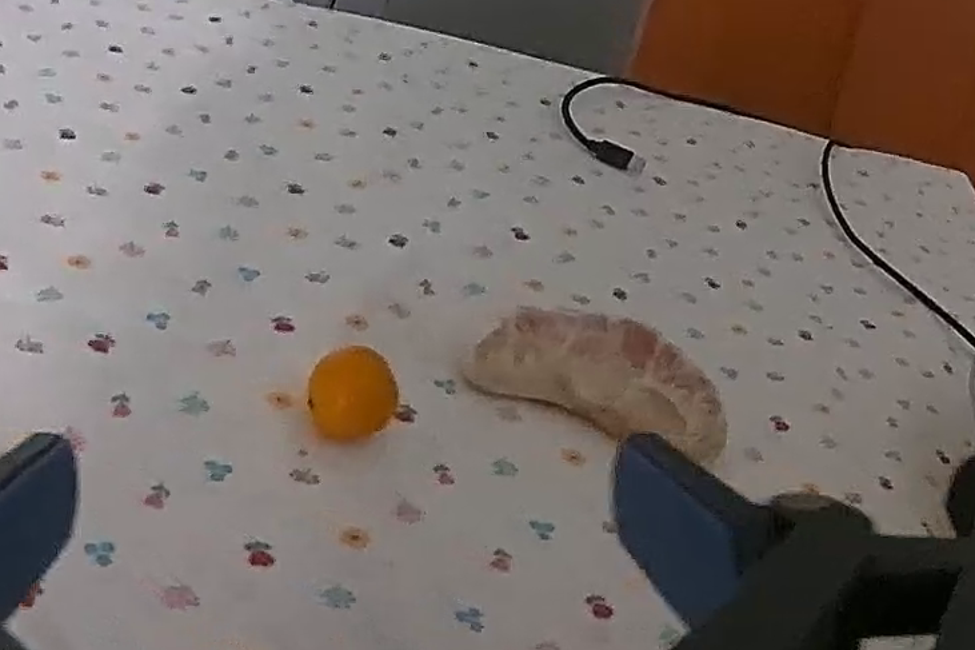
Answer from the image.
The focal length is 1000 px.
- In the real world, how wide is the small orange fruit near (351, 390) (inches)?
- Close to 1.0 inches.
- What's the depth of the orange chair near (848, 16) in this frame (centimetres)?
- I'd estimate 80.7 centimetres.
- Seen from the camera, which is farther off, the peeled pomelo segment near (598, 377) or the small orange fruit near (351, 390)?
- Looks like the peeled pomelo segment.
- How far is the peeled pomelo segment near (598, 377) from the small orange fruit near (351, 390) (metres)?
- Roughly 0.091 metres.
